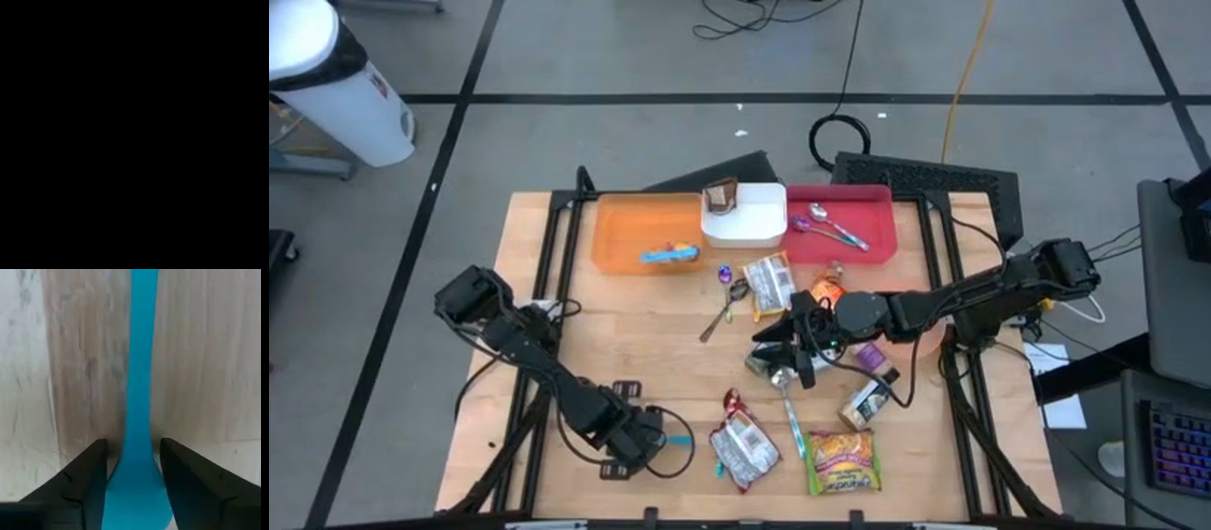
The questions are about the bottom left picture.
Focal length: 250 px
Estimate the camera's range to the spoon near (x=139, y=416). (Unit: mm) 100mm.
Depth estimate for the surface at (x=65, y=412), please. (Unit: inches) 4in.
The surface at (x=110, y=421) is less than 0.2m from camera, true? Yep.
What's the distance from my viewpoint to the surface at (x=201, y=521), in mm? 71mm.
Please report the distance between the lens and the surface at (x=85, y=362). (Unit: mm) 96mm.
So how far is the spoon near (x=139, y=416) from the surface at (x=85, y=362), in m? 0.03m.
